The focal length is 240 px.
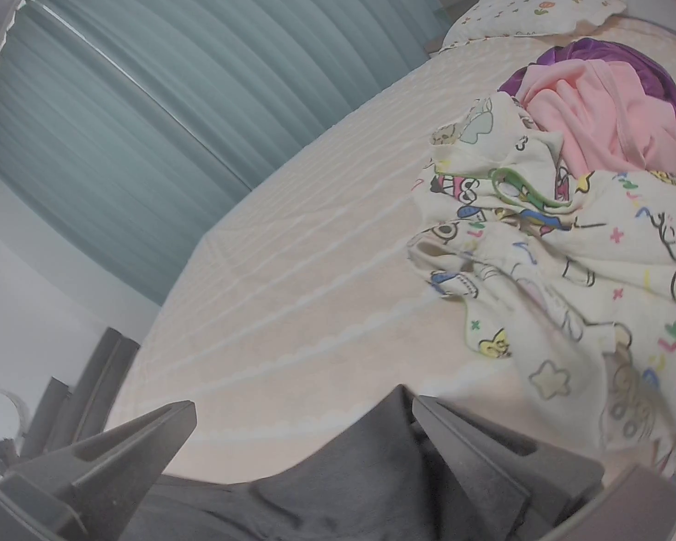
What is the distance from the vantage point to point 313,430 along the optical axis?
0.581 feet

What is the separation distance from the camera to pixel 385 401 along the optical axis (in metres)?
0.161

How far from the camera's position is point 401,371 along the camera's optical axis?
0.176m

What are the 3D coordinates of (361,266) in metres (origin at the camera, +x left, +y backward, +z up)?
(-0.027, -0.280, 0.005)

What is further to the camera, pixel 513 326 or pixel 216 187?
pixel 216 187

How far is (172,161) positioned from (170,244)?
717mm

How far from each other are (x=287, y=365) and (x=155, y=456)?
7.87 inches

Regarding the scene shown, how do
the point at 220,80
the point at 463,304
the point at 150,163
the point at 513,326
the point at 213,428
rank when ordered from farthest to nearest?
the point at 150,163
the point at 220,80
the point at 213,428
the point at 463,304
the point at 513,326

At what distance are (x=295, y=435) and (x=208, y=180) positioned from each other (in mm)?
1655

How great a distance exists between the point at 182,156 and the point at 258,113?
1.907ft

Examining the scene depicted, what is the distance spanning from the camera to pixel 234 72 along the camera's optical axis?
40.06 inches

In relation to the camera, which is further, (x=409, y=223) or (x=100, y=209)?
(x=100, y=209)

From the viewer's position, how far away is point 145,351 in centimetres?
62.4

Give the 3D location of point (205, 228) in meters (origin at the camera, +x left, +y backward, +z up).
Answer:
(0.995, -1.627, 0.332)

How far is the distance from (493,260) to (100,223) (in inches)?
96.35

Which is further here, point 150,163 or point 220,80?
point 150,163

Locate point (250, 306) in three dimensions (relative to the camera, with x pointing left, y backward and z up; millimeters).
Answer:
(143, -372, -59)

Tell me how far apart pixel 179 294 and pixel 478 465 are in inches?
37.50

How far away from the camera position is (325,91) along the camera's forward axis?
3.834ft

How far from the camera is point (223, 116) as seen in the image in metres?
1.162

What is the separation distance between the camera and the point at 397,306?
21.7 centimetres

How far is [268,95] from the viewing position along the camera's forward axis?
44.67 inches

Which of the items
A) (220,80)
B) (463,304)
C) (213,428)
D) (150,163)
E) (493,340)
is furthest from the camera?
(150,163)
